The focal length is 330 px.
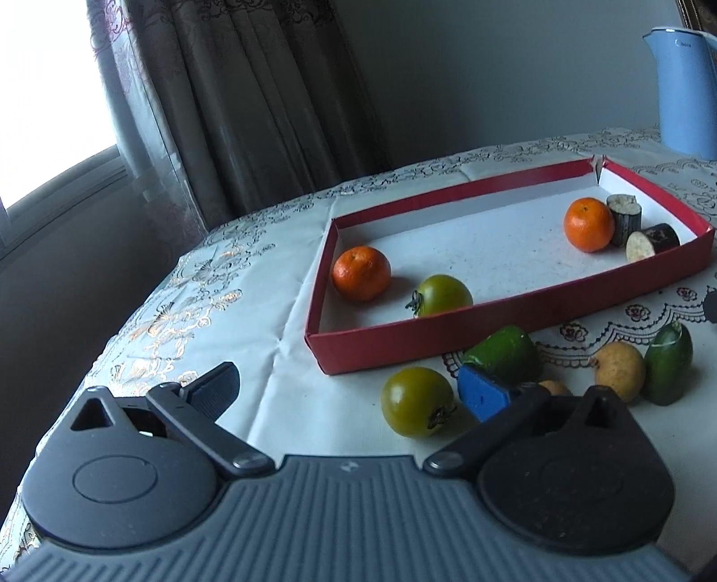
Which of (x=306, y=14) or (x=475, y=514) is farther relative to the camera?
(x=306, y=14)

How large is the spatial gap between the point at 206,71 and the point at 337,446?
757mm

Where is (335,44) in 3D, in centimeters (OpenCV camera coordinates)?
(-5.2, -90.3, 102.4)

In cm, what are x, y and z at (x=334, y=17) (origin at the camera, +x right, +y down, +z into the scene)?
(-5.9, -102.6, 97.9)

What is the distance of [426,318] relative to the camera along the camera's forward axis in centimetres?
17.0

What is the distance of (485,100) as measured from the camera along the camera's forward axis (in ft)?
3.182

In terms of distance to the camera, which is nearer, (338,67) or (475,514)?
(475,514)

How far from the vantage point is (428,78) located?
1.012m

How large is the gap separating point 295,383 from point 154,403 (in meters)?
0.135

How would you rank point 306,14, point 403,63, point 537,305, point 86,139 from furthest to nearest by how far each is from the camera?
1. point 403,63
2. point 306,14
3. point 86,139
4. point 537,305

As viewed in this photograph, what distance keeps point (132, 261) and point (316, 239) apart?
1.840 feet

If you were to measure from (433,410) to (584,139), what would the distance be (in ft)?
2.020

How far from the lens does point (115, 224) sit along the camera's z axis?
2.137ft

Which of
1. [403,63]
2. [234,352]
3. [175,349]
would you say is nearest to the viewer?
[234,352]

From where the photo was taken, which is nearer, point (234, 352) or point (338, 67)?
point (234, 352)

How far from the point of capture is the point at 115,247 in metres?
0.653

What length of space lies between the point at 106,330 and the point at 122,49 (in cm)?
65.6

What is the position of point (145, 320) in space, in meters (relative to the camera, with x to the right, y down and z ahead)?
(-0.263, 0.047, 0.373)

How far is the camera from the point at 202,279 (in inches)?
16.74

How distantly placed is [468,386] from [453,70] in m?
1.189

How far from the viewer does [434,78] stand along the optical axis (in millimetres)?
1005

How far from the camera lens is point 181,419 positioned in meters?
0.075

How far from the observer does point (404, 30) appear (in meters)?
0.933
